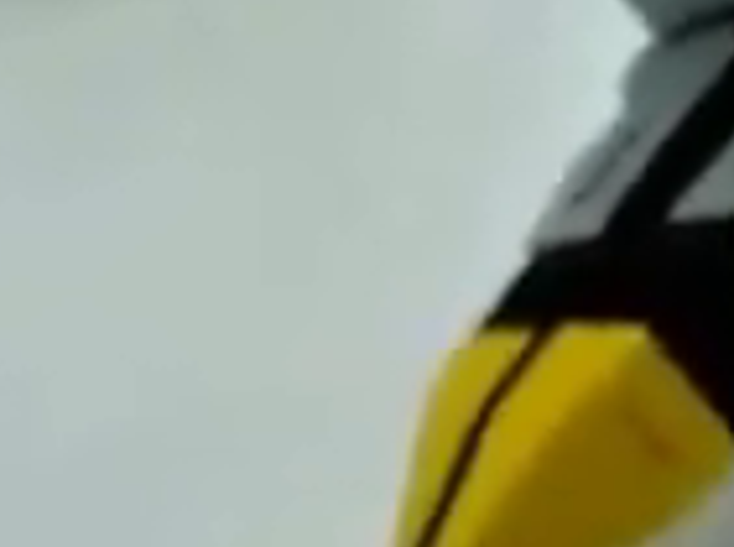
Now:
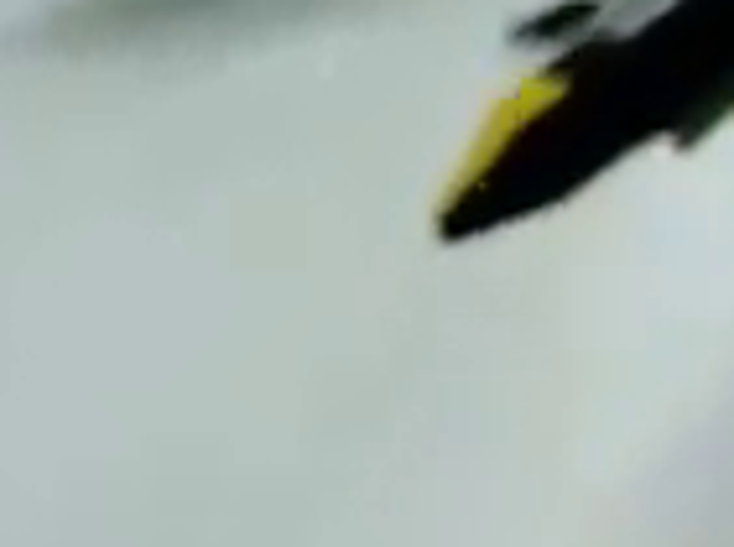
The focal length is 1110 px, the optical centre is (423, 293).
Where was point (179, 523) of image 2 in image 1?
out of view
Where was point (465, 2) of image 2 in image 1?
out of view
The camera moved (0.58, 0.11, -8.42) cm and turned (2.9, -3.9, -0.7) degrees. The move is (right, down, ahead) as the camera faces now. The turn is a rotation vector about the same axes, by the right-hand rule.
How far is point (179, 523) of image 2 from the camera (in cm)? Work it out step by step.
Same point in image 1: out of view, so can't triangulate
Estimated depth ≈ 32.8 cm
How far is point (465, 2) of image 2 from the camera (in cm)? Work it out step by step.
Same point in image 1: out of view, so can't triangulate
Estimated depth ≈ 83.5 cm
